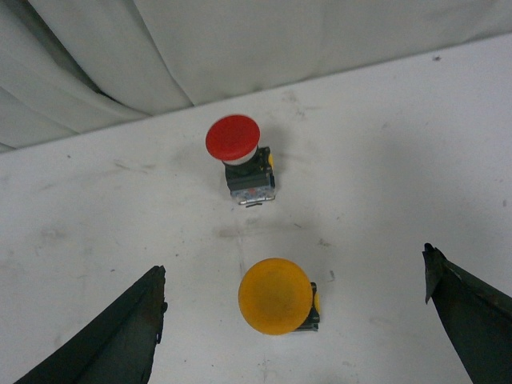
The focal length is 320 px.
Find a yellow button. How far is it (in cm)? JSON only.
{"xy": [274, 292], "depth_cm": 16.1}
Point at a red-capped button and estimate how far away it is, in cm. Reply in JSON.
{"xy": [234, 136], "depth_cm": 21.7}
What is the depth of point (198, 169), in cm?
30.4
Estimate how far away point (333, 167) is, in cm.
27.5
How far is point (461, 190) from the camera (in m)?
0.242
